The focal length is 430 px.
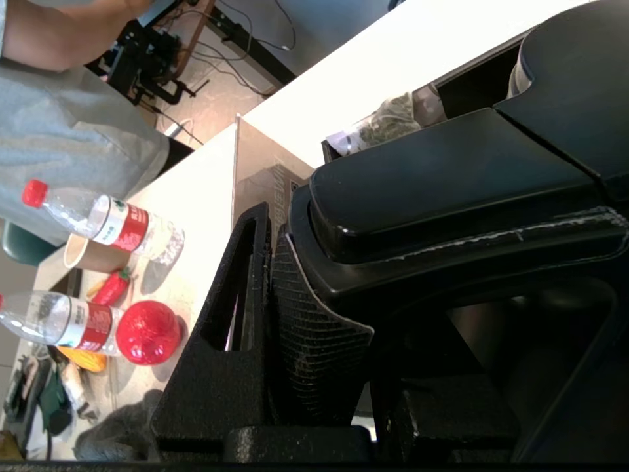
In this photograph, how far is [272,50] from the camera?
1589mm

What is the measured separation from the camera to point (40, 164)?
728 mm

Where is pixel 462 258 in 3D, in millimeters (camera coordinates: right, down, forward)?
(23, 4, 68)

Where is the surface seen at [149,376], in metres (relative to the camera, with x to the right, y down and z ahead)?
(-0.222, 0.189, 0.549)

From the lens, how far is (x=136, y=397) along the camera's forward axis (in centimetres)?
55.2

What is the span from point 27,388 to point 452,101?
2.826 feet

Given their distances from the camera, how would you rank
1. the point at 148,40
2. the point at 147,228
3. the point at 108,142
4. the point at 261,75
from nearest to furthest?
1. the point at 147,228
2. the point at 108,142
3. the point at 148,40
4. the point at 261,75

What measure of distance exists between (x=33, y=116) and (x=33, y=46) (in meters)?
0.13

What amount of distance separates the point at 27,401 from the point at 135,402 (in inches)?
13.95

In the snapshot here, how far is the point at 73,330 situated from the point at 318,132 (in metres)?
0.39

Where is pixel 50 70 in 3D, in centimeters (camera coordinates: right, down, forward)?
(-44.3, -27.8, 67.3)

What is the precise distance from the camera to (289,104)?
548mm

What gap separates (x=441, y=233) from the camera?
0.07 metres

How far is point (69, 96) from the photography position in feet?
2.35

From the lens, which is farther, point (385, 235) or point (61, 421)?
point (61, 421)

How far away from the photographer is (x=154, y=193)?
0.72 metres

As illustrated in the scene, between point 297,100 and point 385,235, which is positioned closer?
point 385,235

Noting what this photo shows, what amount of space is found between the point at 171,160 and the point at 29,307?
494mm

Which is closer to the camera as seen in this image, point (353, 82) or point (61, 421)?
point (353, 82)

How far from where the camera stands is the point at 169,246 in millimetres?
595

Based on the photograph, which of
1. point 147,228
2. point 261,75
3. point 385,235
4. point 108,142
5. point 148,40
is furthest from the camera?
point 261,75

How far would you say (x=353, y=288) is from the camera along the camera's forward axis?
69 millimetres

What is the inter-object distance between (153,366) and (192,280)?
127 mm
